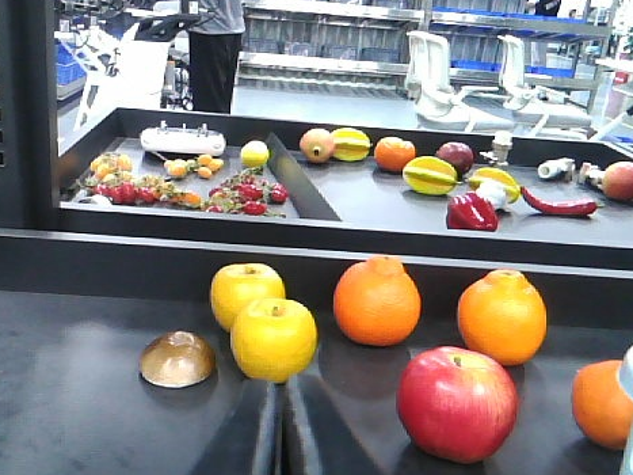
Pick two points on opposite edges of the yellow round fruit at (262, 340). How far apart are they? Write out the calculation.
True size ≈ 8.2 cm
Opposite edges: (231, 340), (316, 340)
Apparent size = 316 - 231 = 85 px
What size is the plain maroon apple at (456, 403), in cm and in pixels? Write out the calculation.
True size ≈ 9.0 cm
Opposite edges: (442, 458), (471, 351)
Apparent size = √((471 - 442)² + (458 - 351)²) = 111 px
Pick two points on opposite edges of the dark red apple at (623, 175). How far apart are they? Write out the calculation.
True size ≈ 7.7 cm
Opposite edges: (623, 162), (623, 200)
Apparent size = 200 - 162 = 38 px
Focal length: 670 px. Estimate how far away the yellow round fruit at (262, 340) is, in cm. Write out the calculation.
Depth = focal length × true size / apparent size = 670 × 8.2 / 85 = 64.6 cm
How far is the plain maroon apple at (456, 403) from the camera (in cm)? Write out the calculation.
Depth = focal length × true size / apparent size = 670 × 9.0 / 111 = 54.3 cm
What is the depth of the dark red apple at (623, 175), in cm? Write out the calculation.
Depth = focal length × true size / apparent size = 670 × 7.7 / 38 = 135.8 cm
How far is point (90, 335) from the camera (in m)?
0.70
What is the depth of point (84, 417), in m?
0.57
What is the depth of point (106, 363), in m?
0.65
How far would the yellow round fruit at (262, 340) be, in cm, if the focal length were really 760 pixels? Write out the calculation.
Depth = focal length × true size / apparent size = 760 × 8.2 / 85 = 73.3 cm
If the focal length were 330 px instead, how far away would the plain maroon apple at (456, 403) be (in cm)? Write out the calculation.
Depth = focal length × true size / apparent size = 330 × 9.0 / 111 = 26.8 cm
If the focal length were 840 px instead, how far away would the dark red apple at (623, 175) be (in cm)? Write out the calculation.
Depth = focal length × true size / apparent size = 840 × 7.7 / 38 = 170.2 cm
